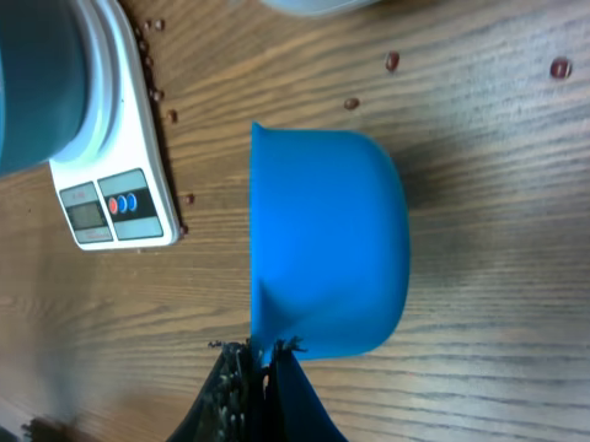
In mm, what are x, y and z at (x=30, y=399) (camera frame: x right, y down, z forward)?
(-415, 280, 593)

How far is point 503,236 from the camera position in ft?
0.61

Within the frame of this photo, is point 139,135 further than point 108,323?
No

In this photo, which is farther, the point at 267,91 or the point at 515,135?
the point at 267,91

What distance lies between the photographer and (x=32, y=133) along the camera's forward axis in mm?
245

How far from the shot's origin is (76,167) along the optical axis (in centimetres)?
33.4

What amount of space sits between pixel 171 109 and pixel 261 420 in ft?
0.86

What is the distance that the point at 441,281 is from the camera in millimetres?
205

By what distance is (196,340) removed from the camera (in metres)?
0.33

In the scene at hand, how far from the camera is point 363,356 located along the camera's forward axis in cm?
23.9

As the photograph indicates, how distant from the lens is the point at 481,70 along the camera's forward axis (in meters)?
0.18

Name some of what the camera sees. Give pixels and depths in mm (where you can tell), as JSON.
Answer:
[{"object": "scale", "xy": [119, 201], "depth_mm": 319}, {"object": "small blue scoop", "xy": [327, 246]}]

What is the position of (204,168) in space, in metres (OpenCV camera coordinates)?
(-0.065, -0.037, 0.283)

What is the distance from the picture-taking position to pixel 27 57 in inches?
8.78

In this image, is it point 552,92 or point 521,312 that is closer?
point 552,92

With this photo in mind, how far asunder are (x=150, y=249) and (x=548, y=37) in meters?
0.30

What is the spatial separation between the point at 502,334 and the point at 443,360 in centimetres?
3.4

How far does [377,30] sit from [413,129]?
0.171 ft
